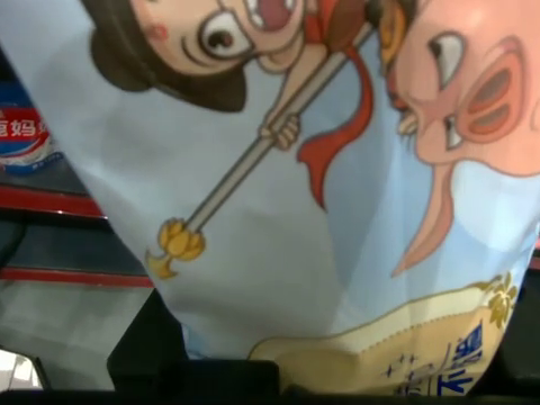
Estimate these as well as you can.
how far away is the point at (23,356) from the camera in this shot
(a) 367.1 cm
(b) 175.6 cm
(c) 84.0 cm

(c)

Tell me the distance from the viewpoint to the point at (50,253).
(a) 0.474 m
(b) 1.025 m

(b)

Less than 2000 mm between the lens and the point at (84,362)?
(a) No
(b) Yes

(b)

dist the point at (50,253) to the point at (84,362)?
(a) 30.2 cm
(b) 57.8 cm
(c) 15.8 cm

(a)

